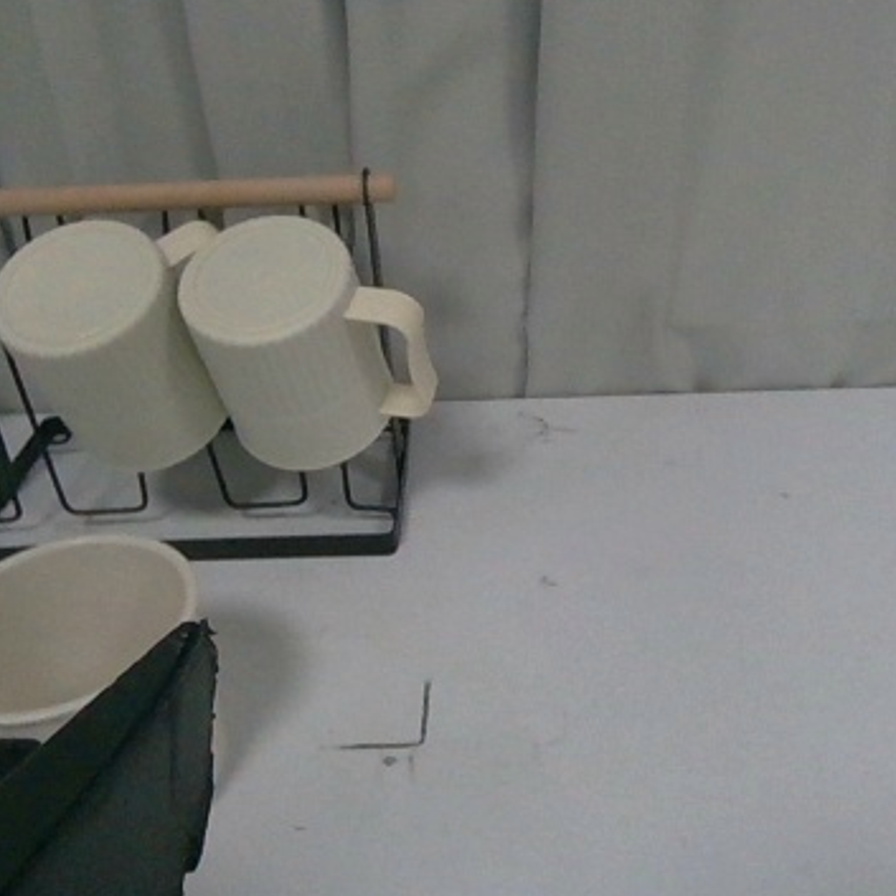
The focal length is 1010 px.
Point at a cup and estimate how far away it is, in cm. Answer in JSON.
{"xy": [280, 313], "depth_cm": 41.4}
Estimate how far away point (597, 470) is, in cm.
57.3
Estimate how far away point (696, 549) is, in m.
0.51
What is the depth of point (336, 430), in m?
0.47
